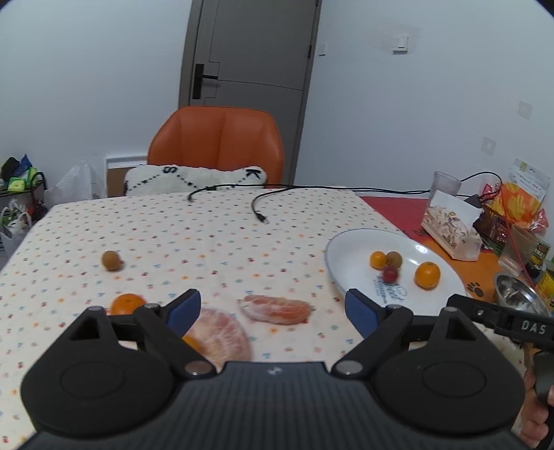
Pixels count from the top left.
the small orange citrus seen at (127, 304) distance from lens - 0.200 metres
depth to the point at (80, 125) - 1.197 metres
camera range to the point at (493, 220) - 0.540 metres
depth order the point at (84, 335) vs the point at (312, 48) - farther - the point at (312, 48)
depth of the point at (437, 281) - 0.302 metres
camera-to-point at (128, 164) distance - 1.407 metres
range to the point at (355, 312) - 0.126 metres
